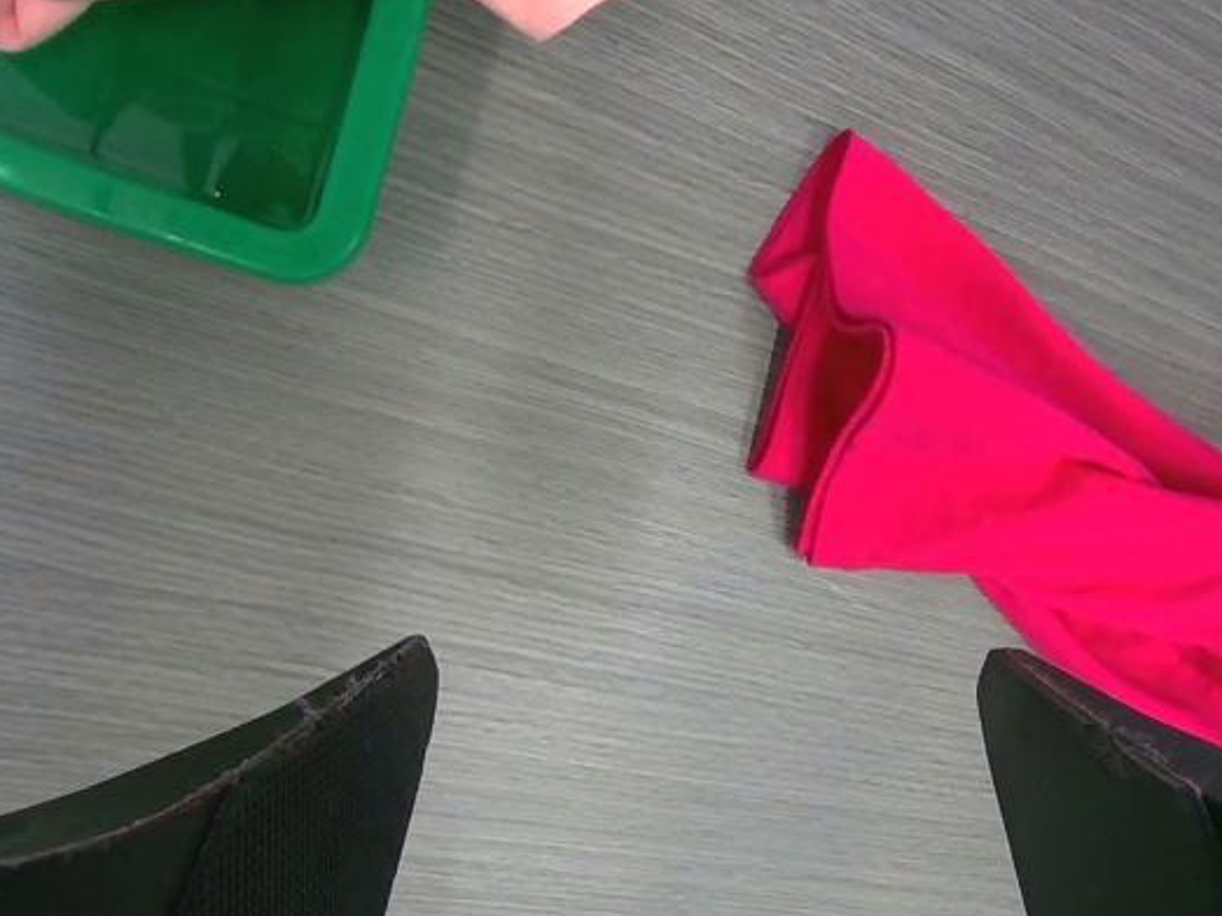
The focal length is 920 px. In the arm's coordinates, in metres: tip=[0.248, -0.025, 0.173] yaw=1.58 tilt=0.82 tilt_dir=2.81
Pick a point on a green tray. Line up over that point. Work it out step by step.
Green tray: pixel (211, 118)
Where the gripper would land: (556, 544)
Offset right in the image ≈ -0.093 m
Offset up in the image ≈ 0.123 m
Image right, in the arm's axes = (cos(yaw), sin(yaw)) = (cos(1.58), sin(1.58)) = (-0.009, 1.000)
Image up, in the arm's axes = (-sin(yaw), cos(yaw)) = (-1.000, -0.009)
Move = offset right × image right + offset up × image up = -0.093 × (-0.009, 1.000) + 0.123 × (-1.000, -0.009) = (-0.122, -0.094) m
New position = tip + move = (0.248, -0.025) + (-0.122, -0.094) = (0.126, -0.119) m
Length of the move = √((-0.122)² + (-0.094)²) = 0.154 m
Lined up already (within 0.02 m)? 0.154 ≥ 0.02, so no
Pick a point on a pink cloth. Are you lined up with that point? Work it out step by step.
Pink cloth: pixel (954, 438)
Where the gripper would land: (556, 544)
Offset right in the image ≈ 0.124 m
Offset up in the image ≈ 0.035 m
Image right, in the arm's axes = (cos(yaw), sin(yaw)) = (cos(1.58), sin(1.58)) = (-0.009, 1.000)
Image up, in the arm's axes = (-sin(yaw), cos(yaw)) = (-1.000, -0.009)
Move = offset right × image right + offset up × image up = 0.124 × (-0.009, 1.000) + 0.035 × (-1.000, -0.009) = (-0.036, 0.124) m
New position = tip + move = (0.248, -0.025) + (-0.036, 0.124) = (0.212, 0.099) m
Length of the move = √((-0.036)² + 0.124²) = 0.129 m
Lined up (within 0.02 m)? 0.129 ≥ 0.02, so no
